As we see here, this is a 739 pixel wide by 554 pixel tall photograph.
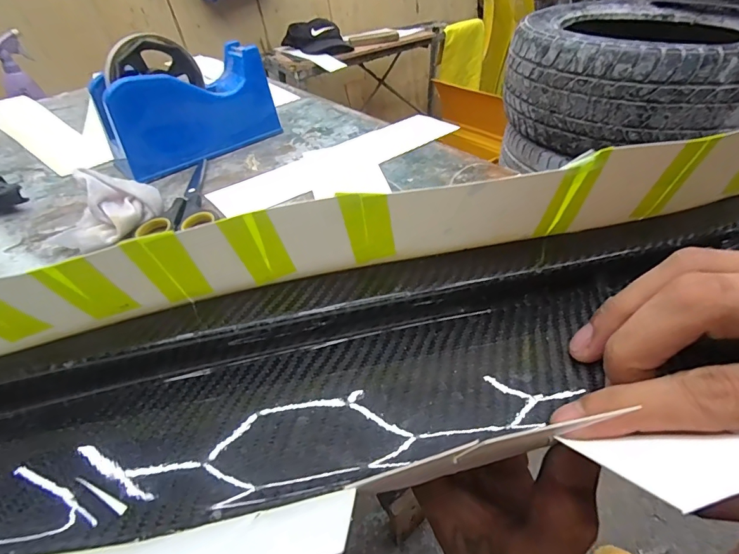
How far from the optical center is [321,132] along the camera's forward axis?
1.472 feet

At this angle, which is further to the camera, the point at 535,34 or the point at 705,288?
the point at 535,34

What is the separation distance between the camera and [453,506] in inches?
7.39

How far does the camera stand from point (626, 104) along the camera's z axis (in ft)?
2.67

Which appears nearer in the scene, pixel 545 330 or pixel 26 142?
pixel 545 330

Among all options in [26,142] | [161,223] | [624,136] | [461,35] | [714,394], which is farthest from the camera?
[461,35]

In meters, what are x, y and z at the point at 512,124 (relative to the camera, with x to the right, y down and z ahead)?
(0.370, -0.395, 1.080)

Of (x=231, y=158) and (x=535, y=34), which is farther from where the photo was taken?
(x=535, y=34)

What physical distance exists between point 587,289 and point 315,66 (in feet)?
4.15

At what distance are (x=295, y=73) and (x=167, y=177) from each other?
103.1cm

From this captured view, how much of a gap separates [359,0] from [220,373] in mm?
1906

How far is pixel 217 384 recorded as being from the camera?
6.85 inches

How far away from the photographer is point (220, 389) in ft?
0.56

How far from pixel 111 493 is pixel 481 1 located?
2.52m

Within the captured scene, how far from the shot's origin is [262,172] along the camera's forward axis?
15.13 inches

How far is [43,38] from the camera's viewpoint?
1.16m

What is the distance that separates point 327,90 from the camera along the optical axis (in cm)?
169.8

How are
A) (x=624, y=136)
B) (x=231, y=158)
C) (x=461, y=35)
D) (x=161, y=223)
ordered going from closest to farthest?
(x=161, y=223) < (x=231, y=158) < (x=624, y=136) < (x=461, y=35)

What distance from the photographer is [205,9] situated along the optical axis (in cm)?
134.0

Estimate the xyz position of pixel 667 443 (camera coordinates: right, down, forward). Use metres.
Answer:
(0.089, 0.050, 0.125)

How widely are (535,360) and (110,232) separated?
291 mm

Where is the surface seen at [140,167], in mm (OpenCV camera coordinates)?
(-207, -99, 377)

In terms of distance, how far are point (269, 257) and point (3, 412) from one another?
12.6 centimetres
